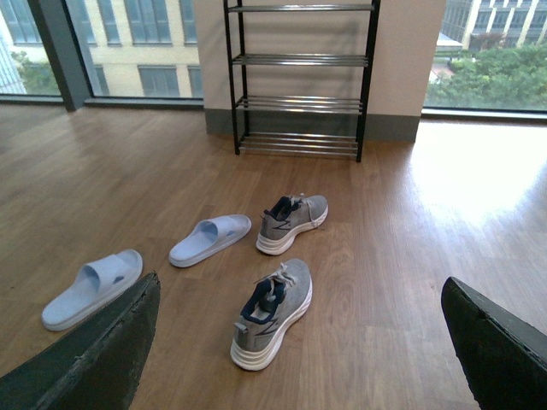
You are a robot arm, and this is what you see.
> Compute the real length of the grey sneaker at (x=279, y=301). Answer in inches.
The overall length of the grey sneaker at (x=279, y=301) works out to 10.1 inches.
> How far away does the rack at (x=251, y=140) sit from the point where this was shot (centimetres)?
In camera coordinates, the rack at (x=251, y=140) has a depth of 153.4 centimetres.
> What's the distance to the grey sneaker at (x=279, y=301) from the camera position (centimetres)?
Along the camera's viewing axis, the grey sneaker at (x=279, y=301) is 61.7 centimetres out.
